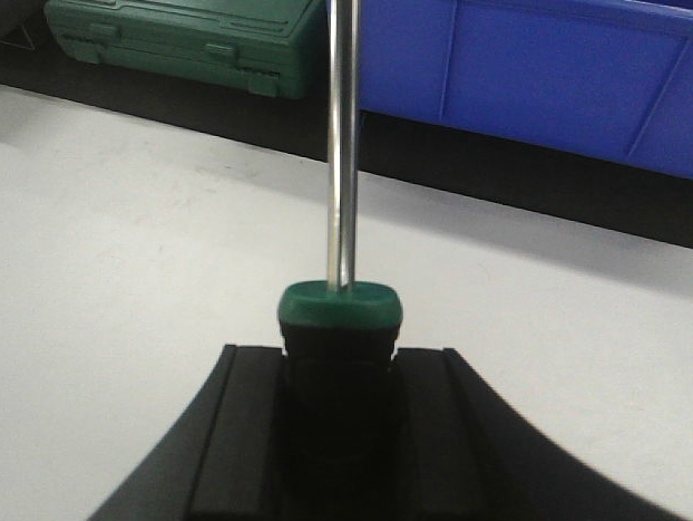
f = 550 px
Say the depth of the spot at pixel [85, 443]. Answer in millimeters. 458 mm.
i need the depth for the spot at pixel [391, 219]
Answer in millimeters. 595 mm.
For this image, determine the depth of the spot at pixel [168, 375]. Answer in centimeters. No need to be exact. 49 cm.
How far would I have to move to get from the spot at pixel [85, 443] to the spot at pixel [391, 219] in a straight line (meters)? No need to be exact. 0.35 m.
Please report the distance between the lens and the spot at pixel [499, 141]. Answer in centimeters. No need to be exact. 61 cm.
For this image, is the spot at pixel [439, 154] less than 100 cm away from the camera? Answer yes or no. Yes.
